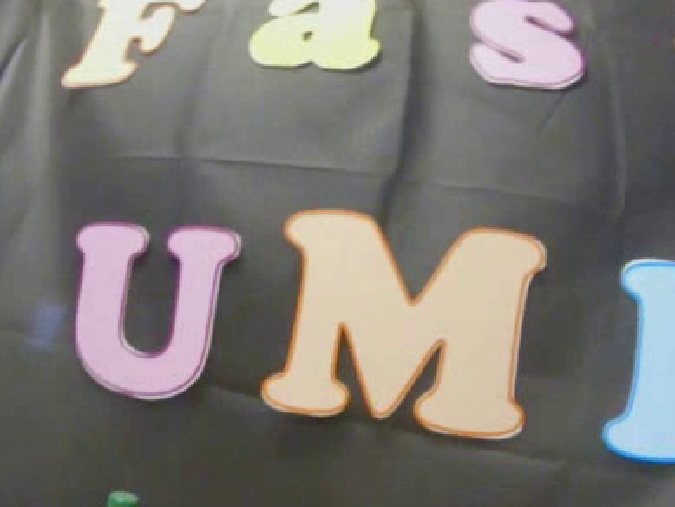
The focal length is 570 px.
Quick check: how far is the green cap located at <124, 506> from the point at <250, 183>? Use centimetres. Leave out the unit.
57.5
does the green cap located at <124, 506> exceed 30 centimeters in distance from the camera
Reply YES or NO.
YES
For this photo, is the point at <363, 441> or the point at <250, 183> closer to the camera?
point at <363, 441>
